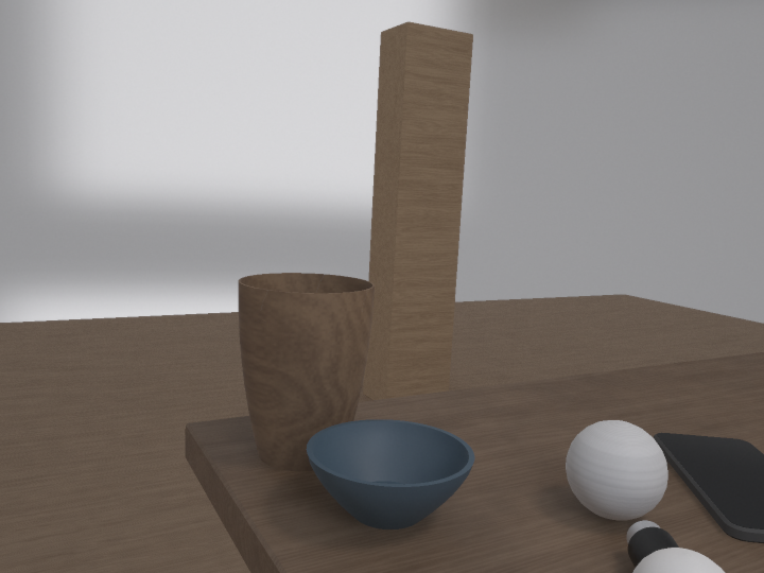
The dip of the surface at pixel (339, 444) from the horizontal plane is 61 deg.
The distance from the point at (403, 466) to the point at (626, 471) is 0.130 m.
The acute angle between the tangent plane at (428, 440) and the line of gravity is 26 deg.
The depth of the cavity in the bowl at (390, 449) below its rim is 0.031 m.
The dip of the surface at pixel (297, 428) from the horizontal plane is 79 deg.
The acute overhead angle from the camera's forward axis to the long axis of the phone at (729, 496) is 5 deg.
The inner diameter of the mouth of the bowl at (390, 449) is 0.089 m.
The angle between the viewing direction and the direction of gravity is 81 deg.
